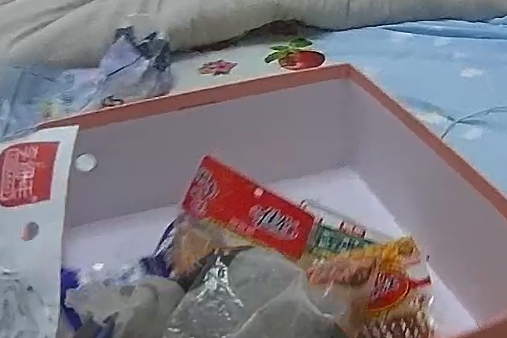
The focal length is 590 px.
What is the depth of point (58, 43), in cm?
83.0
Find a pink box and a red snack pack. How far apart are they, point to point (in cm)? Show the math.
Pink box: pixel (316, 133), depth ≈ 57.9 cm
Red snack pack: pixel (219, 197), depth ≈ 45.0 cm
Gap across the image ≈ 11.8 cm
Depth gap = 57.9 - 45.0 = 12.9 cm
Straight-line distance = √(gap across the image² + depth gap²) = √(11.8² + 12.9²) = 17.5 cm
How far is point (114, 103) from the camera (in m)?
0.718
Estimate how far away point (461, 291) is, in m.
0.419
